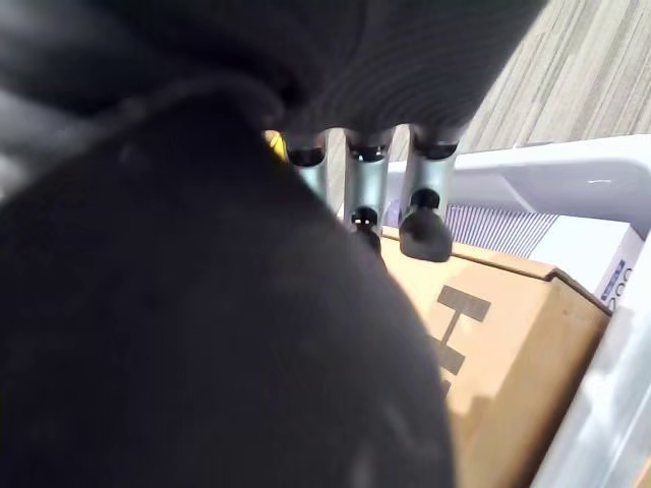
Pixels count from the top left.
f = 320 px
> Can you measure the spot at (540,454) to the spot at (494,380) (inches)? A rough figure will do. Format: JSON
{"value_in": 3}
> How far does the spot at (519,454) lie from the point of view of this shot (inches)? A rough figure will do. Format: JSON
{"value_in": 9}
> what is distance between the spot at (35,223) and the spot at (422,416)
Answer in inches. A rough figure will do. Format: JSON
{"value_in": 3}
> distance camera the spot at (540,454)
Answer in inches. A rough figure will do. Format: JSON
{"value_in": 9}
